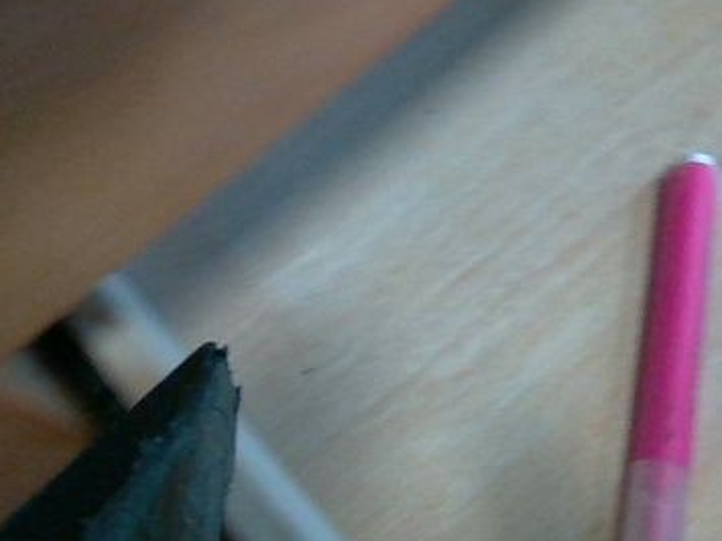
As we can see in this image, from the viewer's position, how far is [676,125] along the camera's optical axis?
0.854 feet

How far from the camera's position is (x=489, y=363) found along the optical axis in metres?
0.24

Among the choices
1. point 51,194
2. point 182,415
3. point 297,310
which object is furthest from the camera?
point 297,310

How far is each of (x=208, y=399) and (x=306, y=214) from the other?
176 mm

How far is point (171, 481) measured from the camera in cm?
8.2

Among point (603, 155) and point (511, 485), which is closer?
point (511, 485)

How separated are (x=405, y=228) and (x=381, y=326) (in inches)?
1.32

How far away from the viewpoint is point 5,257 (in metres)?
0.12

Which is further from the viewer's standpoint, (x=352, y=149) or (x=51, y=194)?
(x=352, y=149)

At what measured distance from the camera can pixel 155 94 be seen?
10.9 centimetres

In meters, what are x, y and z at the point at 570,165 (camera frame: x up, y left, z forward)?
(0.034, -0.068, 0.259)

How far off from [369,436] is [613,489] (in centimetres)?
6.8

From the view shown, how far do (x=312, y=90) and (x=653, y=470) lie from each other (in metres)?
0.14

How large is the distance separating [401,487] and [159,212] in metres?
0.12

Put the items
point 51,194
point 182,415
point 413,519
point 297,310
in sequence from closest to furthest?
point 182,415
point 51,194
point 413,519
point 297,310

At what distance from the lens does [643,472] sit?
0.692 ft

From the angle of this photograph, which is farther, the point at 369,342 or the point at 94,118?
the point at 369,342

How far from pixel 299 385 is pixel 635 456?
0.312 ft

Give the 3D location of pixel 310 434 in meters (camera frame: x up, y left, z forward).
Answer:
(-0.046, 0.014, 0.234)

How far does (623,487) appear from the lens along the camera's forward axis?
0.710 ft

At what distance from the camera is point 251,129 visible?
0.13 meters

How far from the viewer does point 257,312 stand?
0.25 meters

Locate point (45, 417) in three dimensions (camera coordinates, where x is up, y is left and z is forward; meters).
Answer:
(-0.027, 0.058, 0.155)
